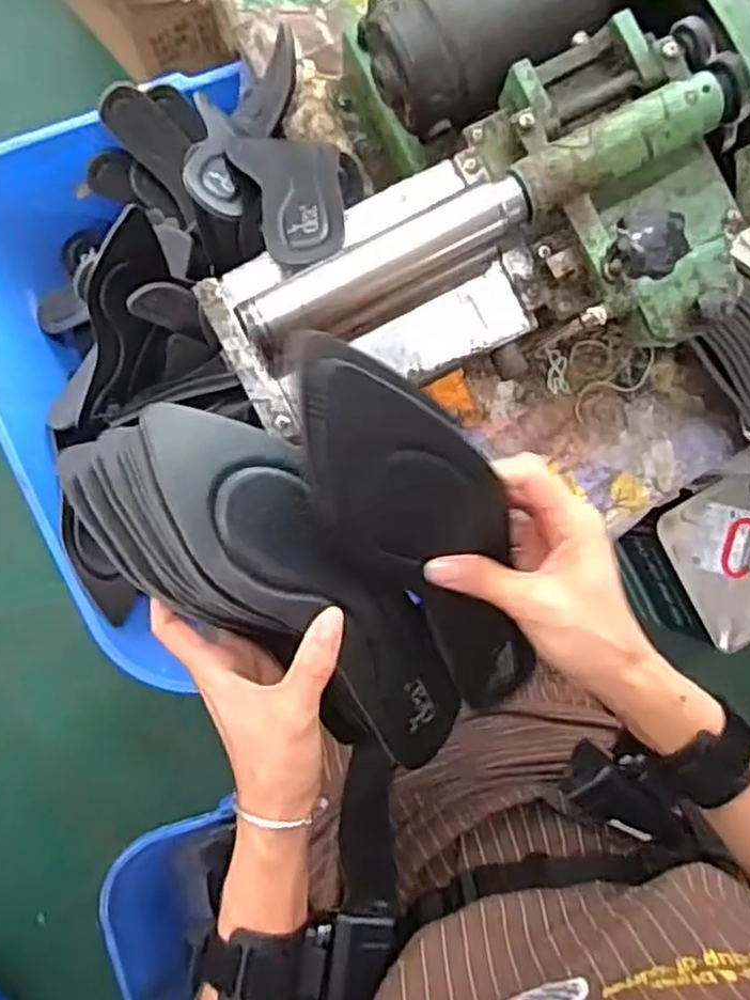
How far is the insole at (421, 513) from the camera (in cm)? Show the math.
Opposite edges: (287, 351), (533, 661)
True size ≈ 20.2 cm
Size in the image = sqrt((533 - 287)^2 + (661 - 351)^2) = 396 px
Focal length ≈ 760 px
Depth = focal length * true size / size in the image = 760 * 20.2 / 396 = 38.8 cm
